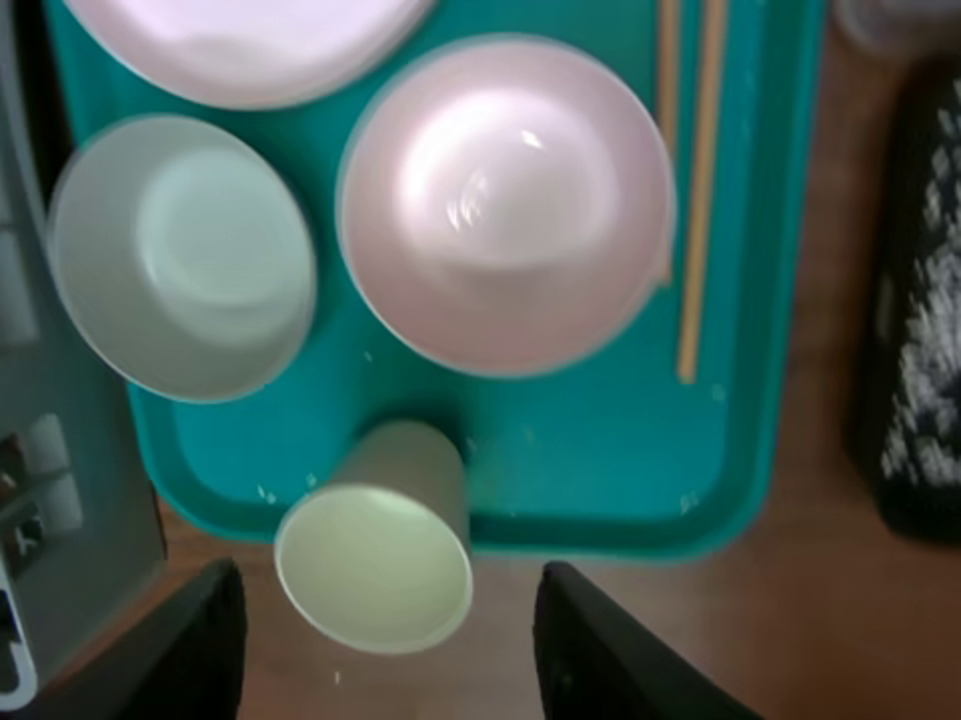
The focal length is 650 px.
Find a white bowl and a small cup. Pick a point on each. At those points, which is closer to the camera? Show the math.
White bowl: pixel (181, 241), depth ≈ 31.3 cm
Small cup: pixel (373, 537), depth ≈ 25.7 cm
Depths: 25.7 < 31.3
Closer: small cup
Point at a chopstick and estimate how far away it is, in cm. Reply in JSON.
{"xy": [705, 159], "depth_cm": 25.4}
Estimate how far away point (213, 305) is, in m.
0.32
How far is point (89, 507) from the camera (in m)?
0.32
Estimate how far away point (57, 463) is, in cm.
30.6
